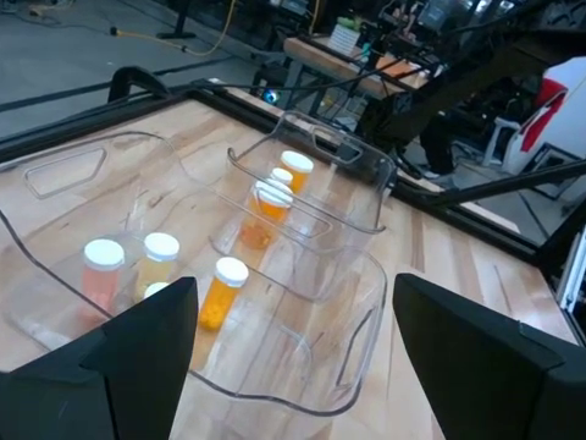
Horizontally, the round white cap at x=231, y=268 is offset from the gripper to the left.
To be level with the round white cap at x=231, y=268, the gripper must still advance 186 millimetres.
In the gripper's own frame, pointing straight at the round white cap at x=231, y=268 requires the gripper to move down.
